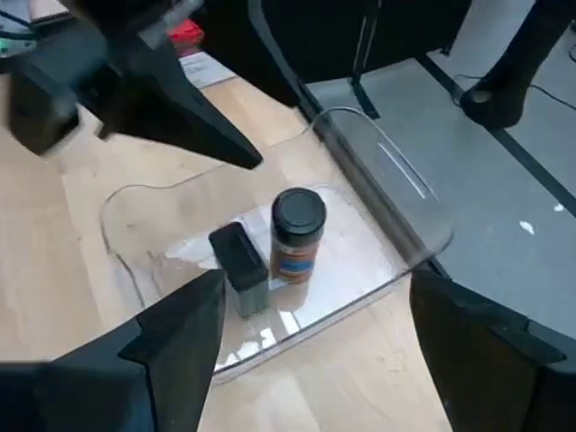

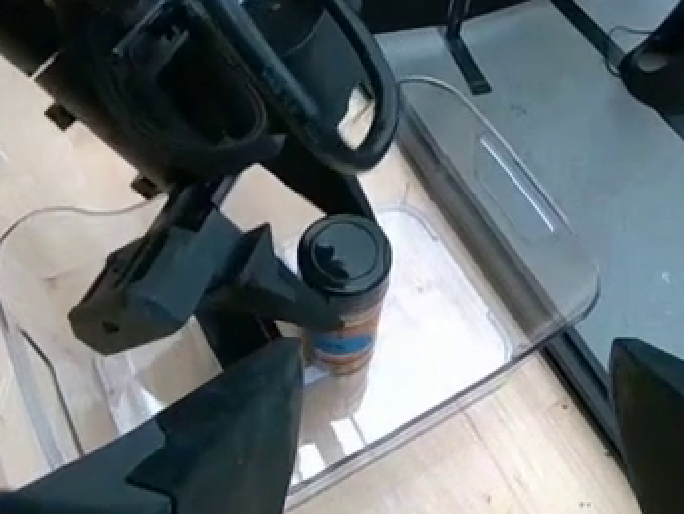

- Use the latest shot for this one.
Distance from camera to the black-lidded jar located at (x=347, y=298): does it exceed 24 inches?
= Nope.
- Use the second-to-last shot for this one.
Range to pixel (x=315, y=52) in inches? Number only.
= 62.1
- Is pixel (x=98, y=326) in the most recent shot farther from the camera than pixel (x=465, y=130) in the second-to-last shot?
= Nope.
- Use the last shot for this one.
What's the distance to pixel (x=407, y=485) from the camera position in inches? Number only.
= 14.0
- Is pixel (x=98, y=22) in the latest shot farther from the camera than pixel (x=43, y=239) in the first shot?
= Nope.
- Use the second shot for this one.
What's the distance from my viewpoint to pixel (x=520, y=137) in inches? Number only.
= 62.5
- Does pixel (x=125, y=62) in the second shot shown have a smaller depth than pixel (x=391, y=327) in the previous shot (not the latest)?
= Yep.
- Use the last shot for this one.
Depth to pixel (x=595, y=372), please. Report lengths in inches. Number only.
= 14.7
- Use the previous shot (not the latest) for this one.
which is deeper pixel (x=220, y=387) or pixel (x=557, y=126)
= pixel (x=557, y=126)
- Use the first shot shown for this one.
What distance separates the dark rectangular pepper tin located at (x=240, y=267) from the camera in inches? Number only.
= 12.1
